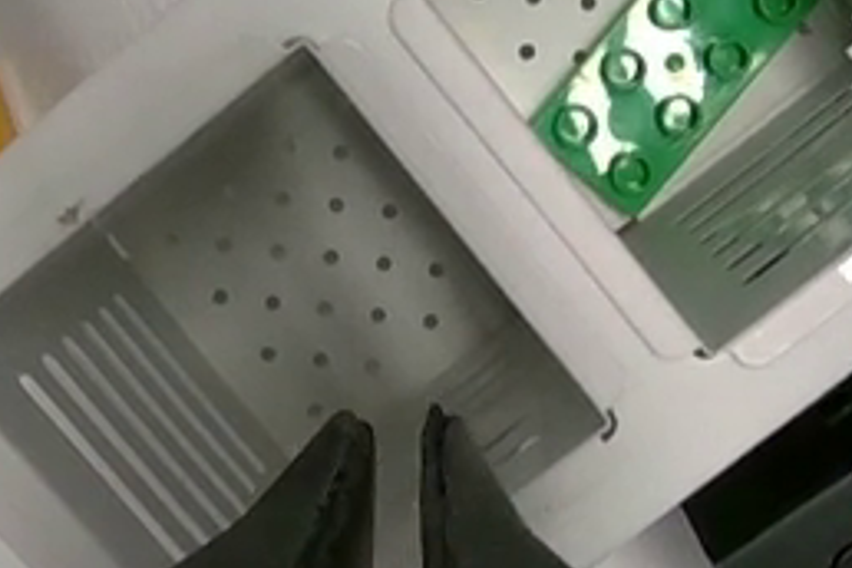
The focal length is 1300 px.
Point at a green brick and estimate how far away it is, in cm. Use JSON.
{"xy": [698, 31], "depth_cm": 28.0}
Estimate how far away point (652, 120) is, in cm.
28.4
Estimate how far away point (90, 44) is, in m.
0.313
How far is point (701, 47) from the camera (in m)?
0.280
